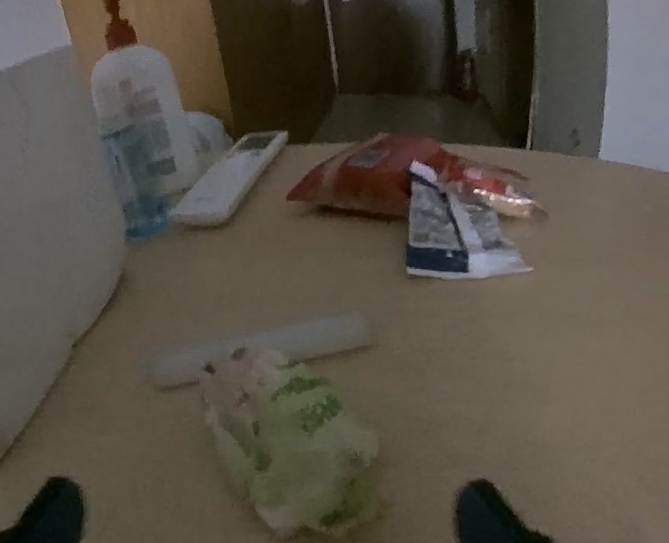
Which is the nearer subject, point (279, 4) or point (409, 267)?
point (409, 267)

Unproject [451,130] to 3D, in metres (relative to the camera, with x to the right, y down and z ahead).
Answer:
(0.773, -0.934, 2.918)

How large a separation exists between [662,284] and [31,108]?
381 millimetres

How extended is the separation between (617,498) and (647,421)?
0.047 m

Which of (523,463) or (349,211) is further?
(349,211)

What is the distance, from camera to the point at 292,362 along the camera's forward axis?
0.186m

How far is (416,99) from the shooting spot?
3642mm

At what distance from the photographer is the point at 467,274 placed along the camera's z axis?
26.6 cm

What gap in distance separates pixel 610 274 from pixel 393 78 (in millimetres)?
3846

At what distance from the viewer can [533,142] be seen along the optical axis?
213.6cm

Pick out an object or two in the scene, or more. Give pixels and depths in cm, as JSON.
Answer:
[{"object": "counter", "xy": [612, 442], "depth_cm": 16.5}]

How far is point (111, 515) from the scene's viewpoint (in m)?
0.149

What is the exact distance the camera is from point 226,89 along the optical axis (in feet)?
5.075

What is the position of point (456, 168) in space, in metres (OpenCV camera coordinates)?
(0.088, -0.076, 0.326)

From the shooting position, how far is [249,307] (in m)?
0.256

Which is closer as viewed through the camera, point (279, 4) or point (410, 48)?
point (279, 4)

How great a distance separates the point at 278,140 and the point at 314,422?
356 mm

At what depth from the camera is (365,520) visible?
0.147 metres
